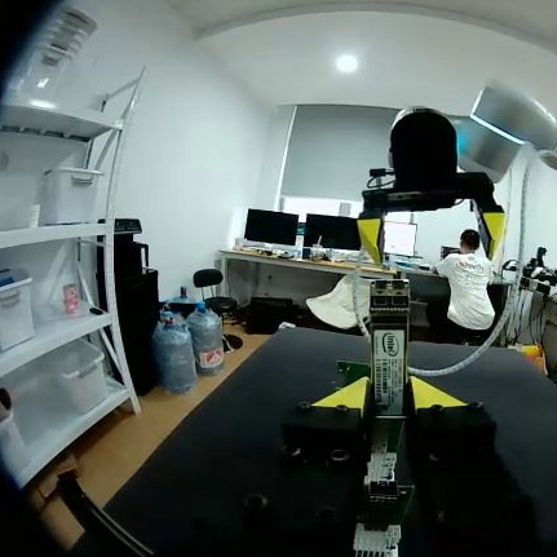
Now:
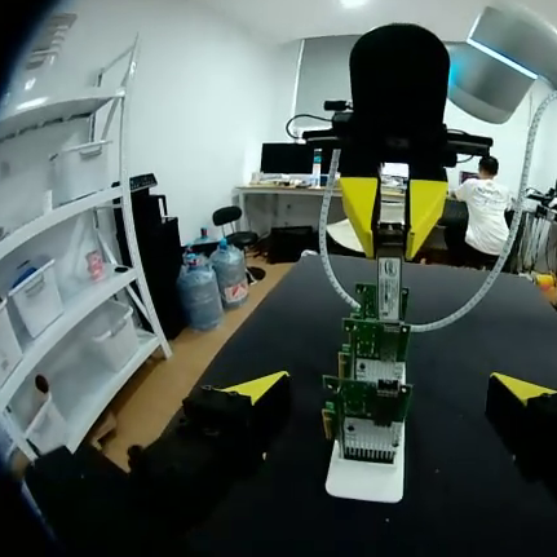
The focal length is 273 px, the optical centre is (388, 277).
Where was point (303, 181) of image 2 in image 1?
[285, 252]
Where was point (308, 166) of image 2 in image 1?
[291, 237]
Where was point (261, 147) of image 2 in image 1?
[247, 213]
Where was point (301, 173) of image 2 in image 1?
[284, 244]
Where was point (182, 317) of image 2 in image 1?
[155, 374]
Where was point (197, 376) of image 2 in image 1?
[163, 436]
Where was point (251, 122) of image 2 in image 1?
[238, 187]
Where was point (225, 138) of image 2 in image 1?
[212, 199]
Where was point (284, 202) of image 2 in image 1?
[266, 272]
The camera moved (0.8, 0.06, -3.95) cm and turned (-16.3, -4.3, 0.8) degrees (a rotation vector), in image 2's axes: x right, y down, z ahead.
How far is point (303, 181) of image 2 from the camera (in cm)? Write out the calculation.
In image 1: (285, 252)
Lens distortion: too large to triangulate
Estimated depth ≈ 256.8 cm
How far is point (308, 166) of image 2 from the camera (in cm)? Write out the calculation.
In image 1: (291, 237)
Lens distortion: too large to triangulate
Estimated depth ≈ 271.4 cm
